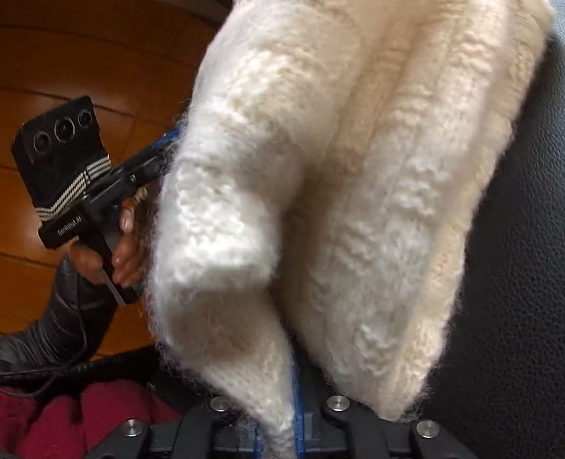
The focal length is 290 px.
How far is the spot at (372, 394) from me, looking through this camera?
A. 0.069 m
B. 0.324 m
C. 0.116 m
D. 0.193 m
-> A. 0.069 m
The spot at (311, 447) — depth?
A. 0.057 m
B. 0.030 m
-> A. 0.057 m
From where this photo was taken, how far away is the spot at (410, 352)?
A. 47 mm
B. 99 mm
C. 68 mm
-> C. 68 mm
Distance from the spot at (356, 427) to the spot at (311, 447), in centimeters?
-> 1.3 cm
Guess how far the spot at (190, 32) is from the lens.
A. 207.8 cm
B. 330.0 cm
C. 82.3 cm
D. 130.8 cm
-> D. 130.8 cm
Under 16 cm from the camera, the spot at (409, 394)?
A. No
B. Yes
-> B. Yes
